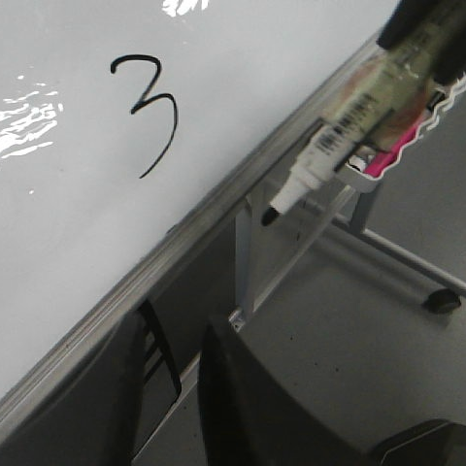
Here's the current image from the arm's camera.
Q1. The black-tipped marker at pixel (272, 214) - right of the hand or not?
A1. Yep.

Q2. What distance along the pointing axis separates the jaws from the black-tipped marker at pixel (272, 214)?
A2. Roughly 2.6 inches.

